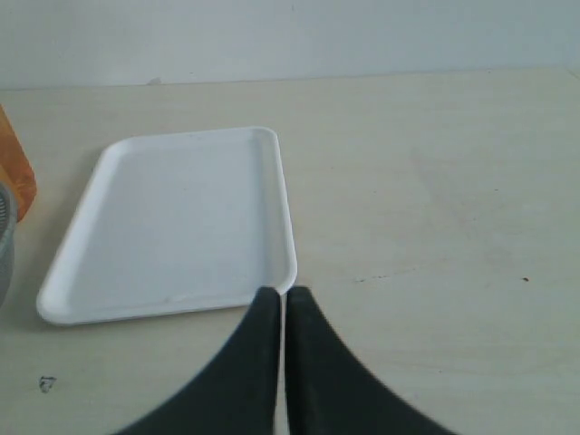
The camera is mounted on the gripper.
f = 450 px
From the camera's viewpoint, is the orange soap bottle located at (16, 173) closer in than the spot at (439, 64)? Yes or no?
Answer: Yes.
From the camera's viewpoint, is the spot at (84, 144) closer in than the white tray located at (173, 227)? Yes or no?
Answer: No.
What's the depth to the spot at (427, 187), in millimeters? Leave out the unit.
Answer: 430
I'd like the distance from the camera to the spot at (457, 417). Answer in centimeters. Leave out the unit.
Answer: 25.7
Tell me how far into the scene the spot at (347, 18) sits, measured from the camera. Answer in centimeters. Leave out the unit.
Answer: 59.5
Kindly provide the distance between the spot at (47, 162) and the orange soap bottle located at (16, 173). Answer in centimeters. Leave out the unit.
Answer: 9.2
